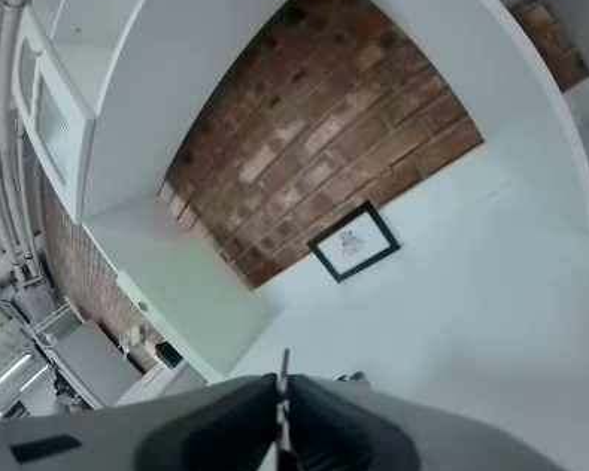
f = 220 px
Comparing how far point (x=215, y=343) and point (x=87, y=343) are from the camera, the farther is point (x=87, y=343).
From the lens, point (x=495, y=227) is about 253 mm away.
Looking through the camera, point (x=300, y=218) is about 569 mm away.
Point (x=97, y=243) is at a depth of 428 mm.
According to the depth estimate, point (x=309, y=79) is 438 mm from the camera.
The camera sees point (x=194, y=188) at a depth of 654 mm.
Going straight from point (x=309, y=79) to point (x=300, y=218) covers 319 mm.
